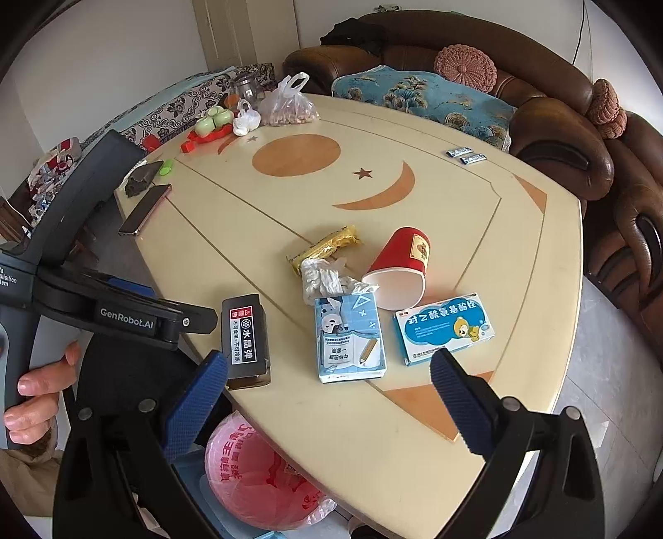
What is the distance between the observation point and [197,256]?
1.238 ft

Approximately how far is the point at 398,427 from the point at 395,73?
151.4 cm

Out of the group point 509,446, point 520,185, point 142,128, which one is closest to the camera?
point 509,446

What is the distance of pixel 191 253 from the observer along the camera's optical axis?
382mm

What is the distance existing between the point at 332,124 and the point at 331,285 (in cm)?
53.5

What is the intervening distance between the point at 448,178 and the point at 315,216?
0.904 feet

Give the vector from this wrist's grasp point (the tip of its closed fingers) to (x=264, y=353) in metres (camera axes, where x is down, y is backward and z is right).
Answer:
(0.040, -0.125, -0.068)

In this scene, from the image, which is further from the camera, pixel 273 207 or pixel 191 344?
pixel 273 207

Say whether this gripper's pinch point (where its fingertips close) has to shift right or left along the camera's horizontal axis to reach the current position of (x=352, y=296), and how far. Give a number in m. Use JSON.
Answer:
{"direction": "right", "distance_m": 0.024}

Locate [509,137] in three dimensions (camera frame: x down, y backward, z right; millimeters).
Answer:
(-559, -692, 711)

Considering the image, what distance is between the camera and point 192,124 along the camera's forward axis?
1381 mm

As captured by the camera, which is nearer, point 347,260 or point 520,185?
point 347,260

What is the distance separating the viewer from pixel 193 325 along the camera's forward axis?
14.9cm

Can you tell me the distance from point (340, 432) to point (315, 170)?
446 millimetres

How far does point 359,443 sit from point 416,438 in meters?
0.06

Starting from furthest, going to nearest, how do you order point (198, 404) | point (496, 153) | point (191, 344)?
point (496, 153)
point (191, 344)
point (198, 404)

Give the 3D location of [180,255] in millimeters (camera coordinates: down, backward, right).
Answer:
(-43, -385, -255)

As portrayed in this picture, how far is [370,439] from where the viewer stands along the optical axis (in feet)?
0.72

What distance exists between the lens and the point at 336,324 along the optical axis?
248mm

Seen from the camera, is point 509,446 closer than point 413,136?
Yes

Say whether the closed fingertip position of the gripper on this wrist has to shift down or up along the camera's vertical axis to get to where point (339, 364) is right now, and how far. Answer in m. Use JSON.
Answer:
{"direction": "down", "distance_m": 0.041}

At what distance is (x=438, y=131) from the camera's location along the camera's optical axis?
0.55m

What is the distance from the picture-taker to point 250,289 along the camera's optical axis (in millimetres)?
333

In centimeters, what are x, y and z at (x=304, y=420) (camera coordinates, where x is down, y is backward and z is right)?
(14.7, -23.9, -2.5)

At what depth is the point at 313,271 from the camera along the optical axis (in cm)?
29.4

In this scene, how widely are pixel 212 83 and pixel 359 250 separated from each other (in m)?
1.86

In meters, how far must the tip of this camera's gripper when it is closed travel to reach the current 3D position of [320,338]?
0.12
